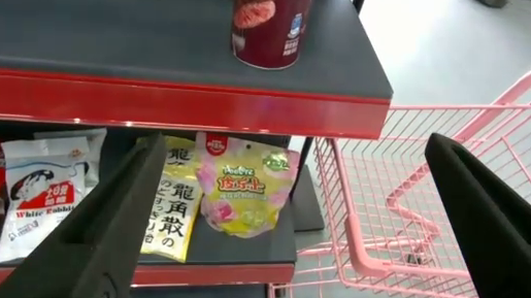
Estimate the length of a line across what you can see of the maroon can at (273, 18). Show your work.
Real span ≈ 6.0 cm
Edge pixels: (234, 16), (306, 21)
Apparent span = sqrt((306 - 234)^2 + (21 - 16)^2) = 72 px
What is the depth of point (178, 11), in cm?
34.5
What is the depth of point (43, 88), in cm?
26.2
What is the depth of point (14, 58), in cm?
25.8
